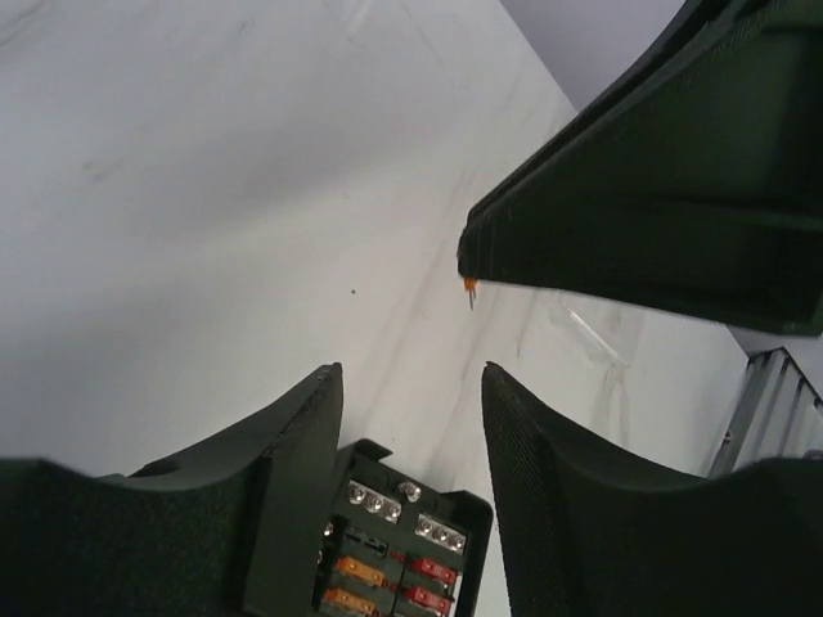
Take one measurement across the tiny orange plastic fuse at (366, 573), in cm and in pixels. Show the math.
Actual size ~ 2.2 cm
Edge pixels: (337, 561), (383, 580)
Size in the image = sqrt((383 - 337)**2 + (580 - 561)**2) = 50 px
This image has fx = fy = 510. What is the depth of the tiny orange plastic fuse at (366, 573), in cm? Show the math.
Distance from the camera = focal length * actual size / size in the image = 510 * 2.2 / 50 = 22.4 cm
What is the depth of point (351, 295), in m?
0.300
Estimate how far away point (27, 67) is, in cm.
24.4
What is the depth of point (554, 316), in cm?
39.3
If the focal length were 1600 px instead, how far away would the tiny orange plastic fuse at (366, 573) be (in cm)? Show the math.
Distance from the camera = focal length * actual size / size in the image = 1600 * 2.2 / 50 = 70.4 cm
